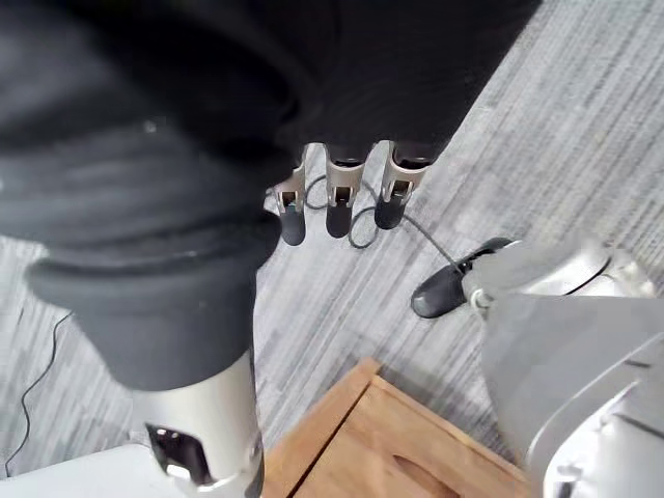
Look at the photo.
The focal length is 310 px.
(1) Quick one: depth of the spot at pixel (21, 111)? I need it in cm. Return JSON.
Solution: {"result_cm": 3.1}
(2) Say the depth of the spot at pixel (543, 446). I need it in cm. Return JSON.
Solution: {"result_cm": 11.4}
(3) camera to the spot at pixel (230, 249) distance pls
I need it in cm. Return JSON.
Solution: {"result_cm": 5.4}
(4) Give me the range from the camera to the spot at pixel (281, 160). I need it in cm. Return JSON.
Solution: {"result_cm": 5.6}
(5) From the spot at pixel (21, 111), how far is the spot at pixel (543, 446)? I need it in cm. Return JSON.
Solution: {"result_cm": 16.1}
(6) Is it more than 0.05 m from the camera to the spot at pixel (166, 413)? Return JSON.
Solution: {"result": true}
